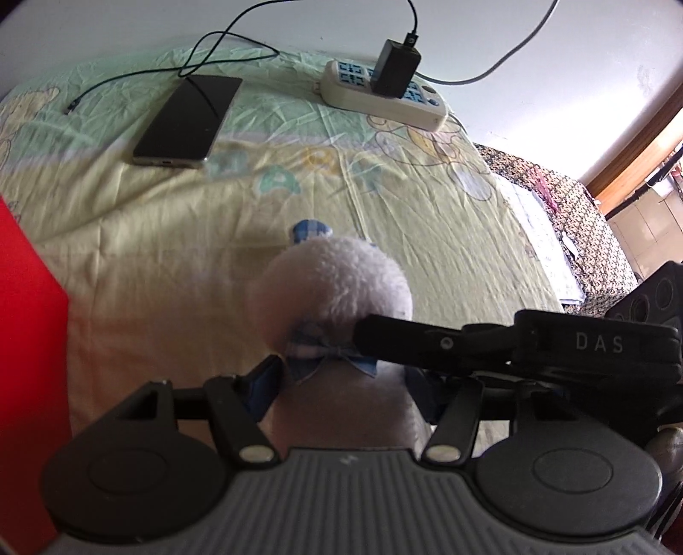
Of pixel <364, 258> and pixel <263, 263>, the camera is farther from pixel <263, 263>.
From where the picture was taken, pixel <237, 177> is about 23.9 cm away.
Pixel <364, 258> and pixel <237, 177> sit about 16.1 cm from each other.
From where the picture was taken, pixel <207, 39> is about 33.3 cm away.
